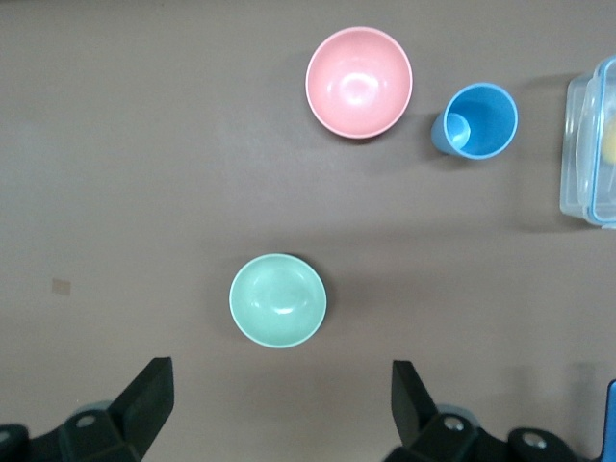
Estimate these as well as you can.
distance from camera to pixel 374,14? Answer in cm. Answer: 51
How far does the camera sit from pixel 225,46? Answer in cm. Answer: 52
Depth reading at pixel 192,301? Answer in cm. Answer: 58
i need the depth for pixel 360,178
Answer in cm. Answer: 54
